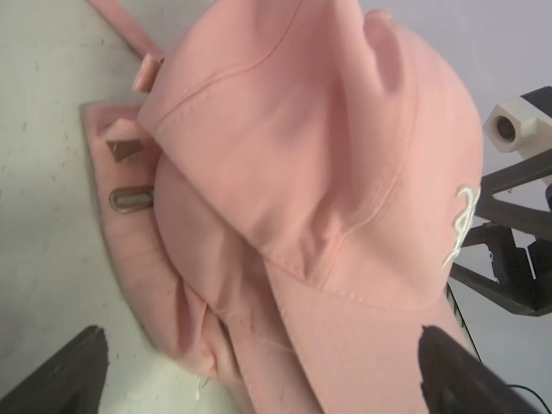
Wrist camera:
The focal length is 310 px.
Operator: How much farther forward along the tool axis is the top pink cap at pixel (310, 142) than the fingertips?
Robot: Around 4.8 cm to go.
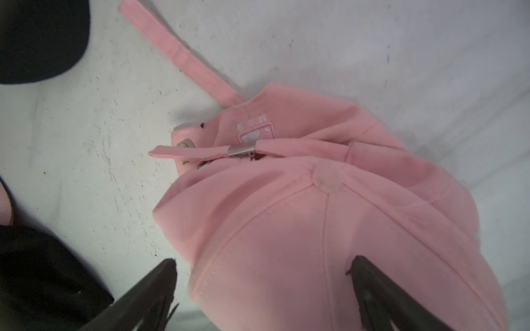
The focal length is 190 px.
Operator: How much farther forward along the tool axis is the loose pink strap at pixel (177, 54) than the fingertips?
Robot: Around 11.3 cm to go.
